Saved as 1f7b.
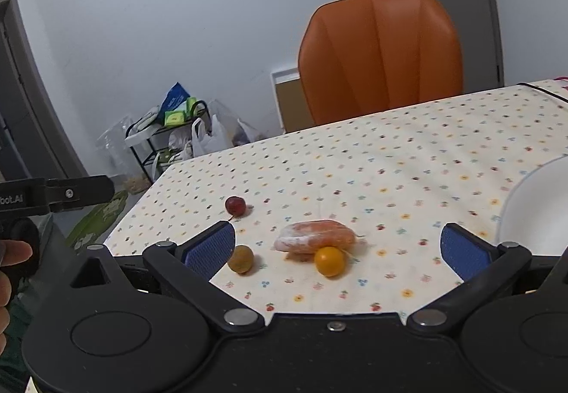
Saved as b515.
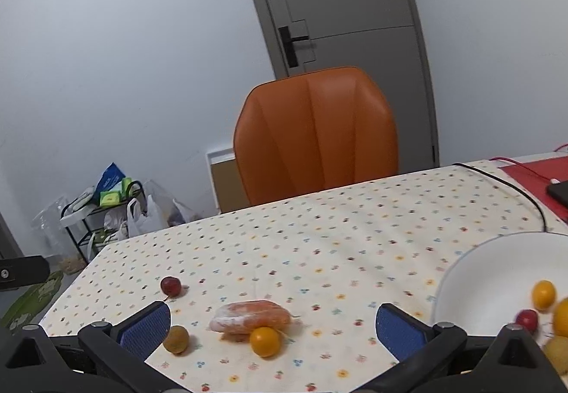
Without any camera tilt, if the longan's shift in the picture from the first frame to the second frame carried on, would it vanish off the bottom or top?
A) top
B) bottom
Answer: B) bottom
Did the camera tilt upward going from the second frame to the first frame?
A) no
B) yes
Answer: A) no
